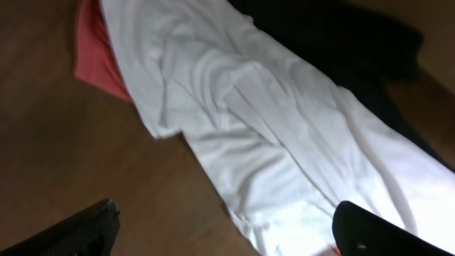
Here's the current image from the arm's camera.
In the plane normal to the approach direction, the tool must move to align with the red garment at [97, 70] by 160 millimeters left and 17 millimeters up.
Only counting the approach direction, the red garment at [97, 70] is forward of the fingertip plane by 214 millimeters.
The TCP must translate sideways to align with the white garment at [297, 152], by 85 millimeters right.
The white garment at [297, 152] sits 275 millimeters from the camera.
